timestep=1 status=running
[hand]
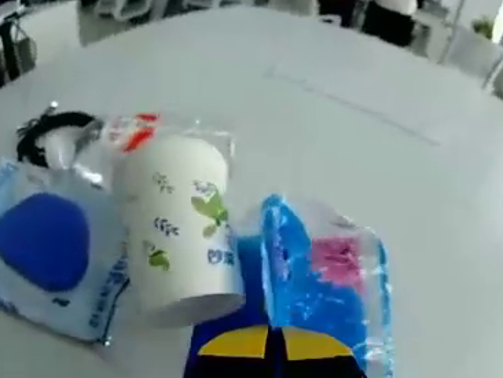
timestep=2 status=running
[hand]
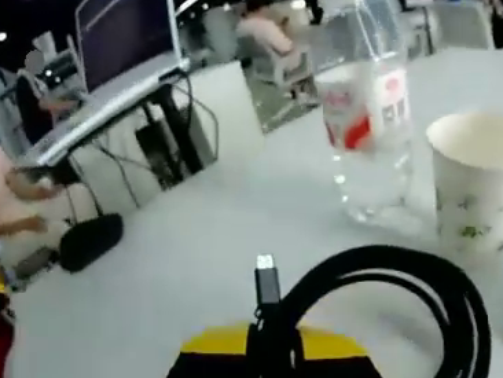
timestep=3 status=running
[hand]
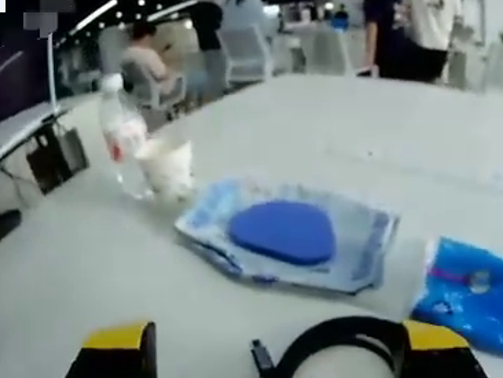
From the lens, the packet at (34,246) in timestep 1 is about 17.6 centimetres away.
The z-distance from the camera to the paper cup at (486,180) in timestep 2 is 10.3 centimetres.
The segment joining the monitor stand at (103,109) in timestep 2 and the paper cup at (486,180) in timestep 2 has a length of 35.8 centimetres.
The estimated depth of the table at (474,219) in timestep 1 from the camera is 25.0 centimetres.
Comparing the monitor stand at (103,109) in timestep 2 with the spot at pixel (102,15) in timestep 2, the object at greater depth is the spot at pixel (102,15) in timestep 2.
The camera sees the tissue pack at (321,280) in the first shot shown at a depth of 12.1 centimetres.
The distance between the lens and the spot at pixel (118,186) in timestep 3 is 45.0 centimetres.
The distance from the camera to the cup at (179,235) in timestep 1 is 11.8 centimetres.
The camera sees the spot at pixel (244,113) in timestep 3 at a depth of 67.2 centimetres.
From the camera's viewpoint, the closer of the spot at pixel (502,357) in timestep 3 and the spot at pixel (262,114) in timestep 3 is the spot at pixel (502,357) in timestep 3.
